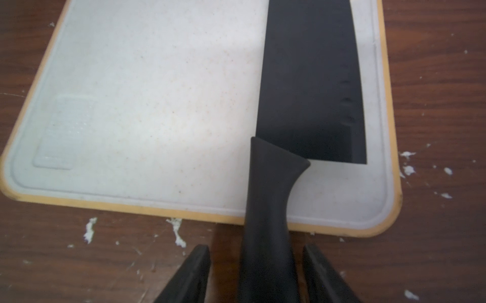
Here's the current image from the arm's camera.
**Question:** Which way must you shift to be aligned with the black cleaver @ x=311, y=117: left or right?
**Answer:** right

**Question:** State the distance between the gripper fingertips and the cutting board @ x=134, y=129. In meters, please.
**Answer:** 0.109

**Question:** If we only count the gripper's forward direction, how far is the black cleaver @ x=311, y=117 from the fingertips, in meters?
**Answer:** 0.052

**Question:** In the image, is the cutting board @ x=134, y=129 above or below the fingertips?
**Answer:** above

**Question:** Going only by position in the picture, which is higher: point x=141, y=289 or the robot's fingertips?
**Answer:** the robot's fingertips

